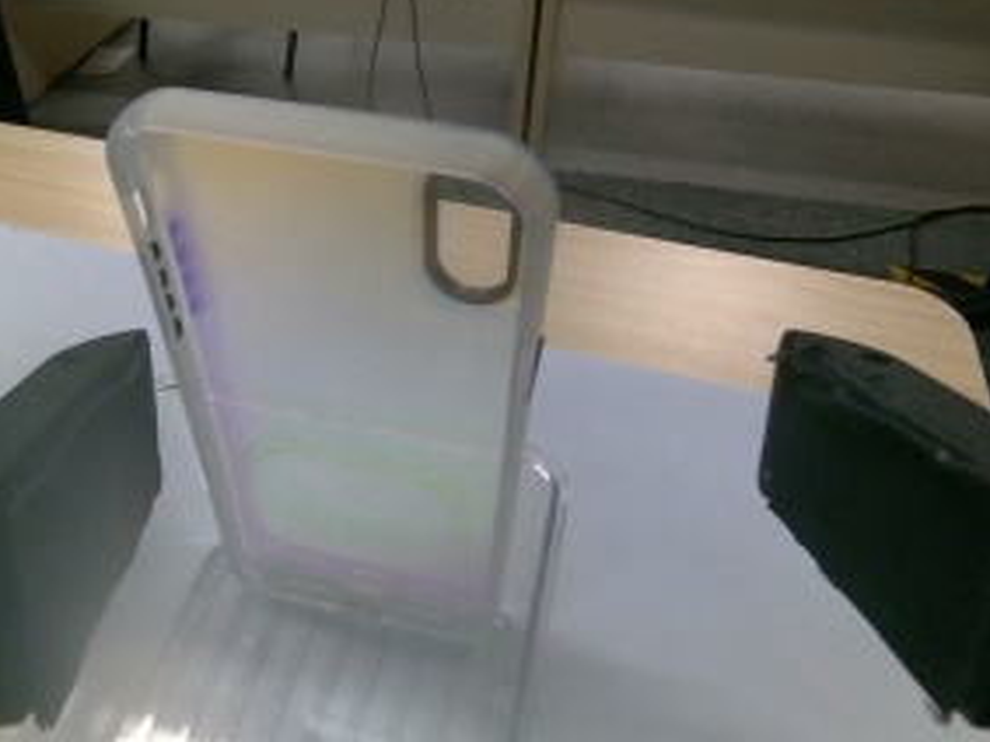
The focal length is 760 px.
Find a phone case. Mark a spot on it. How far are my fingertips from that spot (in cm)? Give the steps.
Where the fingertips would meet: pixel (454, 365), depth ~ 11.2 cm
Phone case: pixel (355, 355), depth ~ 14.9 cm
Ahead = object depth - fingertip depth = 14.9 - 11.2 = 3.7 cm
Right of the fingertips ~ -1.6 cm
Down from the fingertips ~ 0.0 cm
Straight-line distance = sqrt(ahead**2 + right**2 + down**2) = sqrt(3.7**2 + (-1.6)**2 + 0.0**2) = 4.0 cm
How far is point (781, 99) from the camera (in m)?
1.691
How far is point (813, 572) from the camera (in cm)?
21.6
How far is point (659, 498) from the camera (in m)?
0.235
